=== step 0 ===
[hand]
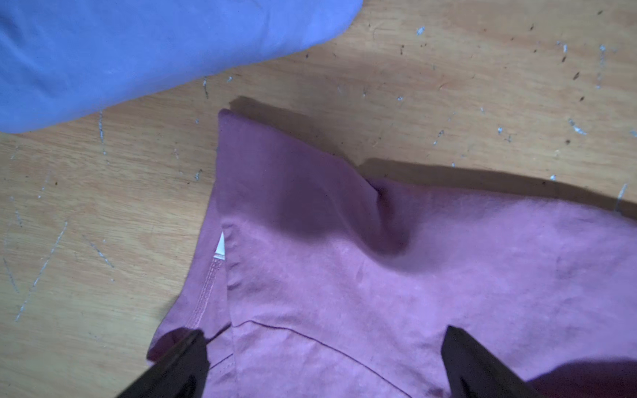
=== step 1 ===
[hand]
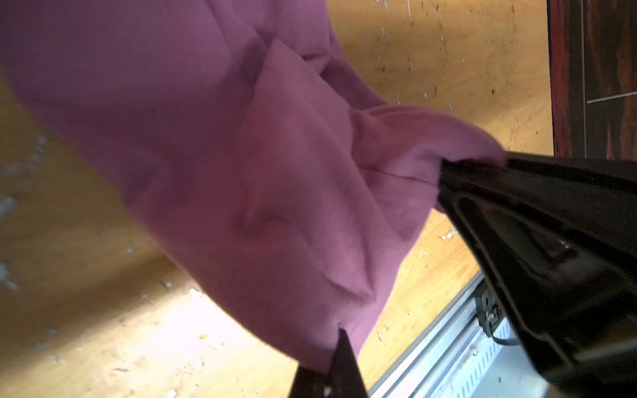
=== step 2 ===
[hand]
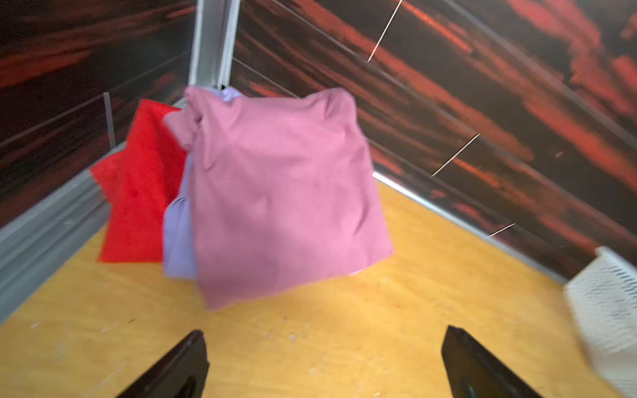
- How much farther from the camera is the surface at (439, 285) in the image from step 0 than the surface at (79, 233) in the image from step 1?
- 43 mm
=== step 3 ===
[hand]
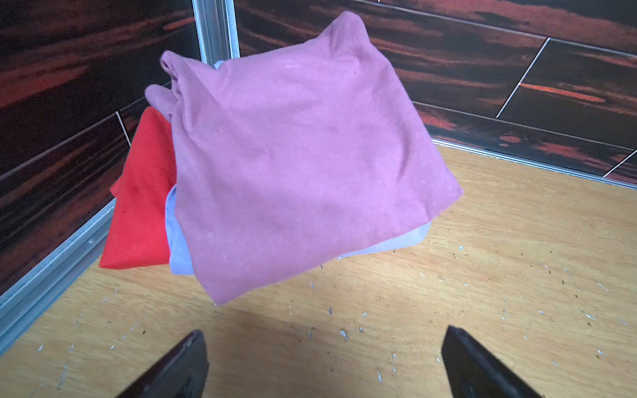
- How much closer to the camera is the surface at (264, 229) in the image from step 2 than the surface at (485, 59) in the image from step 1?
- 127 mm
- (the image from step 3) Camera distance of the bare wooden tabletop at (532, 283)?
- 234 mm
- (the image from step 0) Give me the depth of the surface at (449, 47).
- 156 mm
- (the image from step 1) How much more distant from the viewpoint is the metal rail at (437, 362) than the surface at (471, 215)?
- 190 mm
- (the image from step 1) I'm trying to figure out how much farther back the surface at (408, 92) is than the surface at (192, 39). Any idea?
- 122 mm
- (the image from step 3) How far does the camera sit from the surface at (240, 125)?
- 180 mm
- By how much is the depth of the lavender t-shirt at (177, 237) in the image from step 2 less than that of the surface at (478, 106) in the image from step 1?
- 122 mm
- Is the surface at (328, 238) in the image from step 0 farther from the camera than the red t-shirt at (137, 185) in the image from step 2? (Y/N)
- N
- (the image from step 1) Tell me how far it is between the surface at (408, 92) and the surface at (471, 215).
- 174 mm
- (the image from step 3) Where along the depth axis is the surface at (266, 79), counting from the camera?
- 201 mm
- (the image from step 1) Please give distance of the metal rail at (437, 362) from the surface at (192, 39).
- 375 mm
